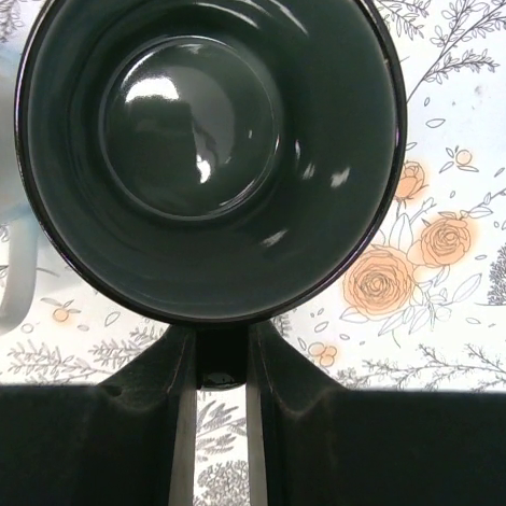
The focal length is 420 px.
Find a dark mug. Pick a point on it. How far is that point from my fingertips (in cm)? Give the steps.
Where the fingertips would meet: pixel (224, 313), depth: about 14.9 cm
Dark mug: pixel (212, 140), depth: about 12.1 cm
Ahead = object depth - fingertip depth = 12.1 - 14.9 = -2.8 cm
Right of the fingertips: about -0.3 cm
Down from the fingertips: about -5.3 cm
Distance = sqrt(ahead^2 + right^2 + down^2) = sqrt((-2.8)^2 + (-0.3)^2 + (-5.3)^2) = 6.0 cm
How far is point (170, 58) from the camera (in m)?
0.111
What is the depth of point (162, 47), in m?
0.109
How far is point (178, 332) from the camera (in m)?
0.113
